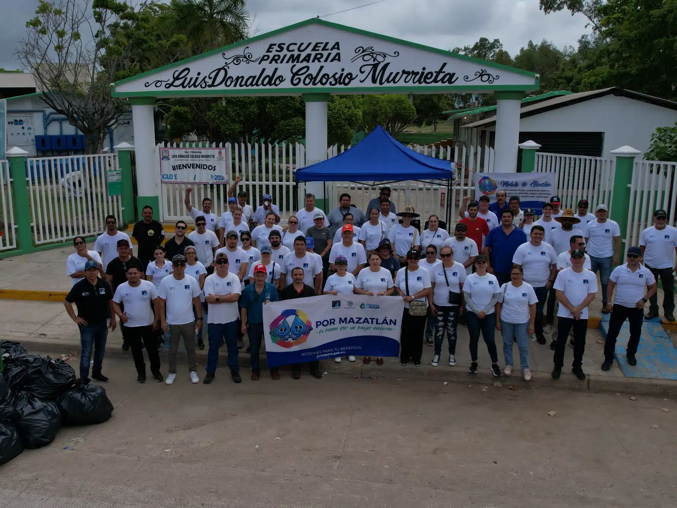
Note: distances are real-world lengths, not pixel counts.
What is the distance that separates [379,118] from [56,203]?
38016mm

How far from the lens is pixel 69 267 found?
27.5 ft

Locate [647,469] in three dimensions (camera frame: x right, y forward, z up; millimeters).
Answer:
(2817, 6150, -1966)

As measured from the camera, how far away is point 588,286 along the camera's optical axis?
7.94 m

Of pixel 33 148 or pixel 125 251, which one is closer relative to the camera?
pixel 125 251

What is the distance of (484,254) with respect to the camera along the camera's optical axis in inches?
354

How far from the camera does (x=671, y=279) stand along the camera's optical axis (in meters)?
9.58

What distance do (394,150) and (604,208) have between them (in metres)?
3.57

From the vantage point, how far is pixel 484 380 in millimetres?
8182

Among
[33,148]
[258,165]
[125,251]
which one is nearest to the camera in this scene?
[125,251]

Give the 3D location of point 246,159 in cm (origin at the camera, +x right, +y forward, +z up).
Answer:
(-204, 1448, 207)

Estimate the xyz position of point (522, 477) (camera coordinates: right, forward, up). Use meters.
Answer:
(1.63, 5.93, -1.99)

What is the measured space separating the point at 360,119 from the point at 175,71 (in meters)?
24.5

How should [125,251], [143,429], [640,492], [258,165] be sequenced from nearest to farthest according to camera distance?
1. [640,492]
2. [143,429]
3. [125,251]
4. [258,165]

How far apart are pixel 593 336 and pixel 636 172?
3541mm

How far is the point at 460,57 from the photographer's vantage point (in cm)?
1272

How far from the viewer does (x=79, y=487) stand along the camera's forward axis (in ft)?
18.3

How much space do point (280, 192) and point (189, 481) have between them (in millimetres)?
9929

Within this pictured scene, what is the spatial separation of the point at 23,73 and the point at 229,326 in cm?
5129

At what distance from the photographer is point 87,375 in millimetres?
7857

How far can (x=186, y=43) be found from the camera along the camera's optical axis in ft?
91.4

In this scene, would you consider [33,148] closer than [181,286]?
No

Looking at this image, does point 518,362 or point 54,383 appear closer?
point 54,383
